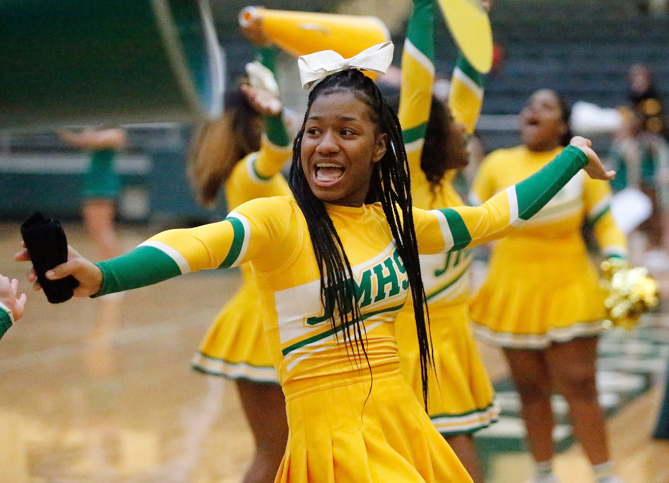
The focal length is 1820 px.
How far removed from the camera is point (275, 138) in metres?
6.02

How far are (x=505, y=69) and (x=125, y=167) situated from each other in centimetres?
676

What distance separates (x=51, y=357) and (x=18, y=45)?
10585mm

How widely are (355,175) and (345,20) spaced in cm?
190

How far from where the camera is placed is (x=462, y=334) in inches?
234

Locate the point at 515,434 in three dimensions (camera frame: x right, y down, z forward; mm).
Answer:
(916, 975, 9219)

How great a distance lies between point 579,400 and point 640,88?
46.7 feet

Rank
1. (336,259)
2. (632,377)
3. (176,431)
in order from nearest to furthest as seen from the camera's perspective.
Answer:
(336,259), (176,431), (632,377)

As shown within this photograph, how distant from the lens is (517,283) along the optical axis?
761 centimetres

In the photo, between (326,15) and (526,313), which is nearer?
(326,15)

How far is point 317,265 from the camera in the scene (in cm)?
386

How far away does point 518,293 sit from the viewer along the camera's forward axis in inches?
299

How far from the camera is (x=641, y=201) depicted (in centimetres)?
1116

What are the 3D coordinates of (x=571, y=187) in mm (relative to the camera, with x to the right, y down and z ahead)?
(962, -219, 7383)

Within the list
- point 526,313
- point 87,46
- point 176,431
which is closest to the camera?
point 87,46

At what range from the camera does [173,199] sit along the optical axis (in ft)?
89.4

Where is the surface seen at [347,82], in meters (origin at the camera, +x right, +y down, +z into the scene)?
(0.03, -0.35, 3.98)

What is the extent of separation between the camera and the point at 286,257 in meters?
3.82

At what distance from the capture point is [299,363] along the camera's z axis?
13.1 feet

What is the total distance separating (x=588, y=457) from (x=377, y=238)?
3.46 metres

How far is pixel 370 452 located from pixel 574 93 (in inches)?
1034

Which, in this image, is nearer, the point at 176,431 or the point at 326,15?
the point at 326,15

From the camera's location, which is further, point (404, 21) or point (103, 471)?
point (404, 21)
